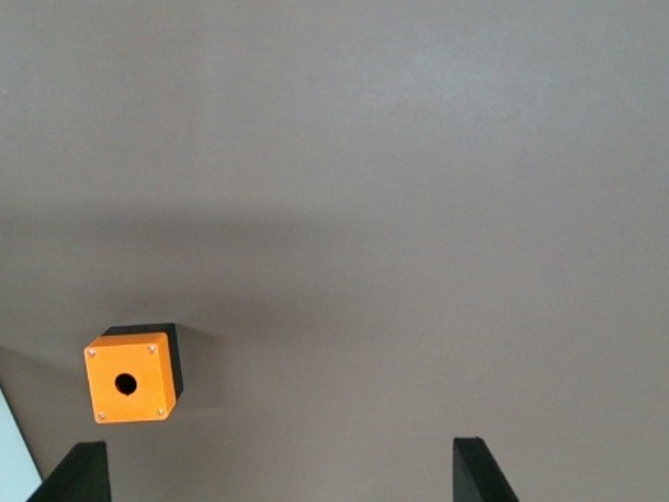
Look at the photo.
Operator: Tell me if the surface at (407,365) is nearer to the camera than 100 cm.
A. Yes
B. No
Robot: A
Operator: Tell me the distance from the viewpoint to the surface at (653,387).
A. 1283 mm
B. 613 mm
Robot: B
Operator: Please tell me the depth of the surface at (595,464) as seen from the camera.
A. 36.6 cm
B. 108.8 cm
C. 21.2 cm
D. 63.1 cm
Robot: D
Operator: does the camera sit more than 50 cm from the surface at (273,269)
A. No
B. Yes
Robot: B
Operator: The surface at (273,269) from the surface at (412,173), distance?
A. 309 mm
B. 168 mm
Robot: B
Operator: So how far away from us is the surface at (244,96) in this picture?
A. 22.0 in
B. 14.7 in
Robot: A
